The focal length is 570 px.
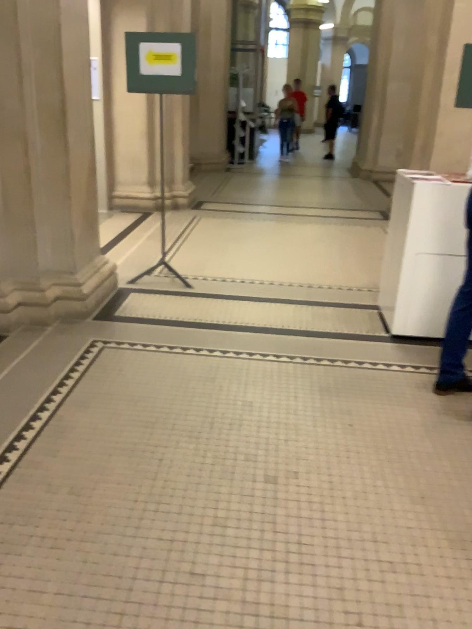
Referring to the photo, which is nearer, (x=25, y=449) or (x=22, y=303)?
(x=25, y=449)

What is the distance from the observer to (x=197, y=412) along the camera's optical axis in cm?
273

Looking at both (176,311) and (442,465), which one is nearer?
(442,465)

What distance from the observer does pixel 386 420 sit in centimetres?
272

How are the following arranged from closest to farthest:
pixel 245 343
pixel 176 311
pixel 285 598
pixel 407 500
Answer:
pixel 285 598 → pixel 407 500 → pixel 245 343 → pixel 176 311

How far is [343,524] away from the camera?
2047 mm

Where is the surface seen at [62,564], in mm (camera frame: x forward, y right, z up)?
(1825, -552, -794)

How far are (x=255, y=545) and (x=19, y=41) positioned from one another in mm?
2933

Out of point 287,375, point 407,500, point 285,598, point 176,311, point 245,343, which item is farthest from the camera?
point 176,311

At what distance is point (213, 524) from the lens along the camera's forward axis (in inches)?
79.8

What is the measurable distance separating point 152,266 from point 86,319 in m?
1.20

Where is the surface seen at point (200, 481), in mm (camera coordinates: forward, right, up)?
(2246, -139, -656)

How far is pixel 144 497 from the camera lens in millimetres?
2143

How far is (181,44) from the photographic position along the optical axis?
13.4 feet

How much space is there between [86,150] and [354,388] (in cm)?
226

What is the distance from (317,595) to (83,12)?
11.0ft

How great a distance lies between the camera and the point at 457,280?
3.54 metres

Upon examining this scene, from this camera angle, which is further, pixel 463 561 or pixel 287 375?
pixel 287 375

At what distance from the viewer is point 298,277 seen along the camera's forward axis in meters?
4.70

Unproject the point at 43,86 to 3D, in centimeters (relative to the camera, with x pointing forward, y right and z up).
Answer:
(336, -113, 135)

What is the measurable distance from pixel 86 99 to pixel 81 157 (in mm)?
361

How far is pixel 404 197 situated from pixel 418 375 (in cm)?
110

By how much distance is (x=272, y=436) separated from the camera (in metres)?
2.57
